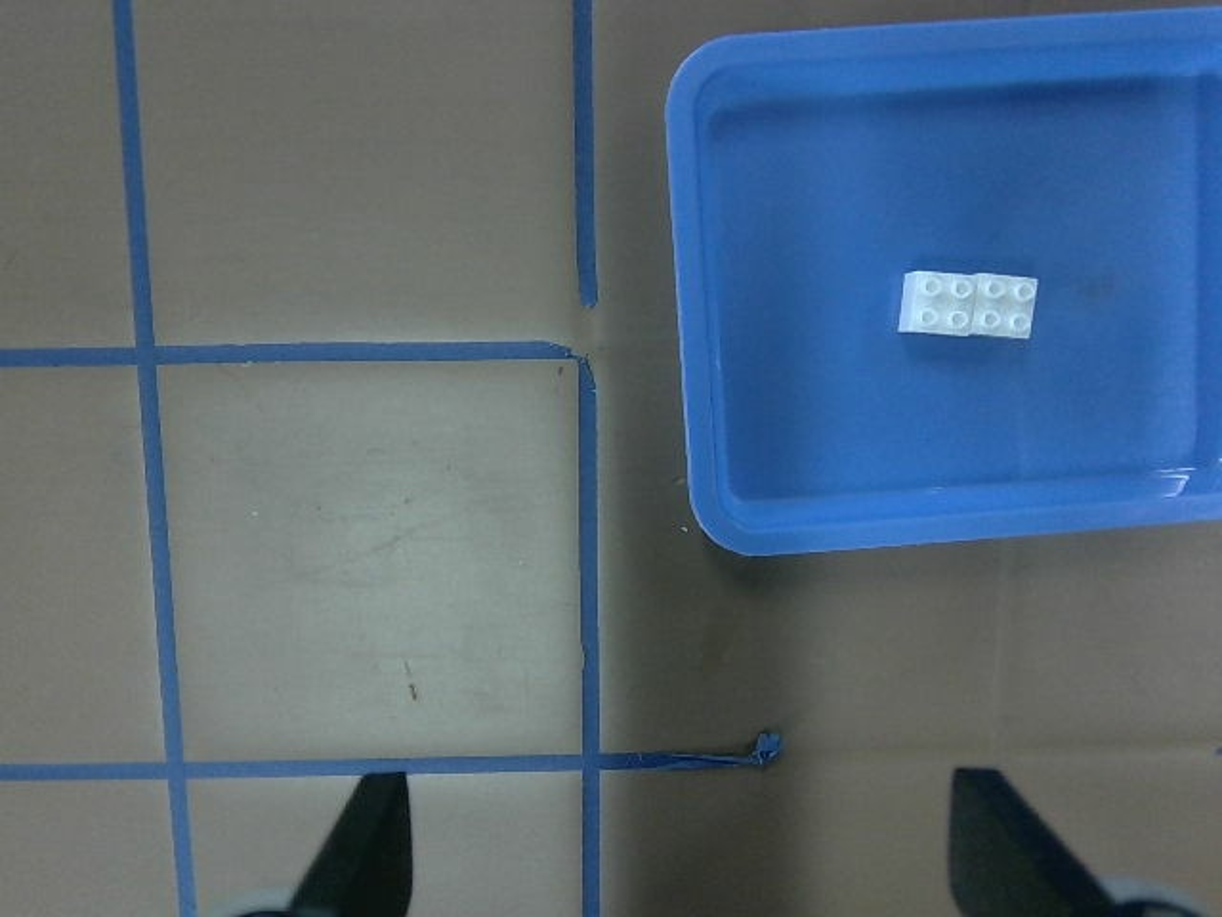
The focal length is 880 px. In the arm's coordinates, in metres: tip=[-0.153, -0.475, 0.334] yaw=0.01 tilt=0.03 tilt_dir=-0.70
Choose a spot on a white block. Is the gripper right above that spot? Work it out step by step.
White block: pixel (940, 300)
Spot straight below the gripper: (625, 489)
Offset right in the picture ≈ 0.167 m
Offset up in the picture ≈ 0.102 m
Picture right, in the arm's axes = (cos(yaw), sin(yaw)) = (cos(0.01), sin(0.01)) = (1.000, 0.010)
Picture up, in the arm's axes = (-sin(yaw), cos(yaw)) = (-0.010, 1.000)
Move = offset right * picture right + offset up * picture up = 0.167 * (1.000, 0.010) + 0.102 * (-0.010, 1.000) = (0.166, 0.104) m
Goal = tip + move = (-0.153, -0.475) + (0.166, 0.104) = (0.013, -0.371) m
Distance to move = sqrt(0.166^2 + 0.104^2) = 0.196 m
Lined up (within 0.02 m)? 0.196 >= 0.02, so no
